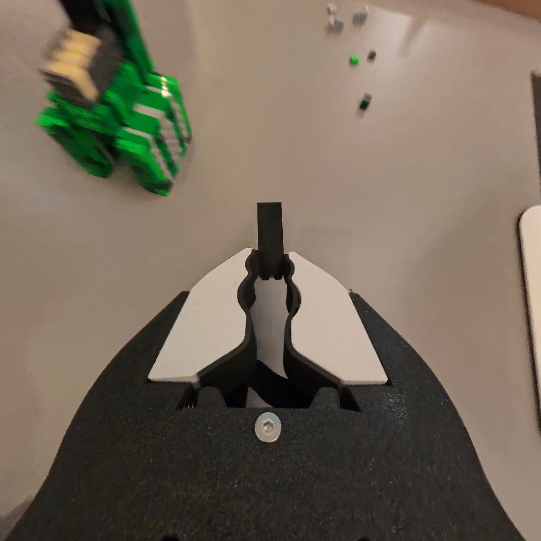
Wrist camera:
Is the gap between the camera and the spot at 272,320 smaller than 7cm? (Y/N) N.
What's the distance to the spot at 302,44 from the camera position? 24.3cm.
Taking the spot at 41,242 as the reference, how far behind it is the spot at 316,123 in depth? 5.3cm.
